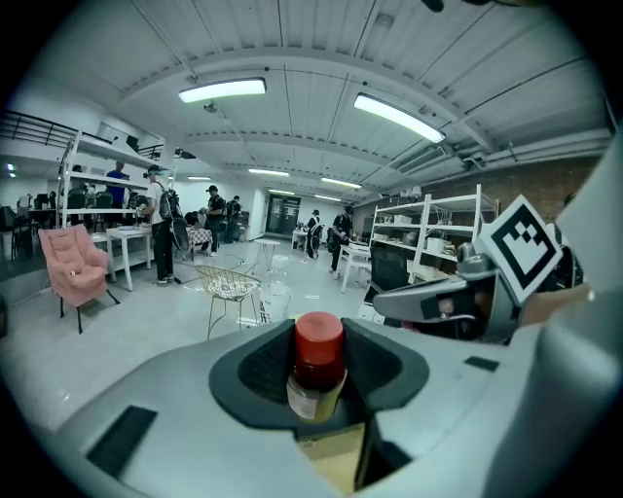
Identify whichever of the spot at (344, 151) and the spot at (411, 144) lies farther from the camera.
The spot at (344, 151)
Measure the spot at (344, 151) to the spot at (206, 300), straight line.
~11.9 feet
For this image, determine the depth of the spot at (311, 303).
~6.8 feet
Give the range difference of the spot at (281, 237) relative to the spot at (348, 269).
~9.6 feet
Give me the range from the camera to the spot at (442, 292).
~0.4 feet
